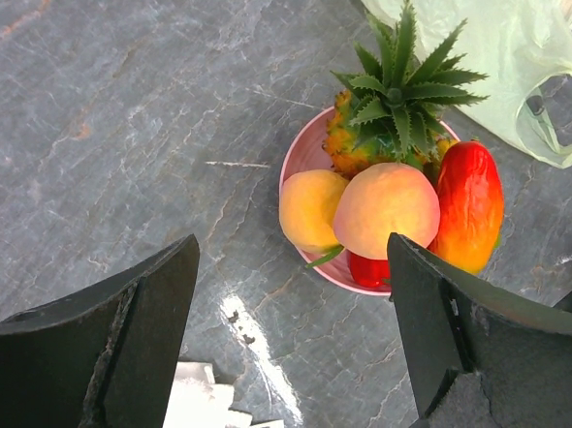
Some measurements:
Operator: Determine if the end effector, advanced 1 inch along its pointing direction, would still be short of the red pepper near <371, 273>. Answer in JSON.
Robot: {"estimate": true}
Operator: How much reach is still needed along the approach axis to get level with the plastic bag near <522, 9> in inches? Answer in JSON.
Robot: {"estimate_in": 12.2}
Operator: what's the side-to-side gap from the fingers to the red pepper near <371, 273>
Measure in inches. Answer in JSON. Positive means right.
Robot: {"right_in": 2.7}
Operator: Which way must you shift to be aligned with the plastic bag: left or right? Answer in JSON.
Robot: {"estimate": "right"}
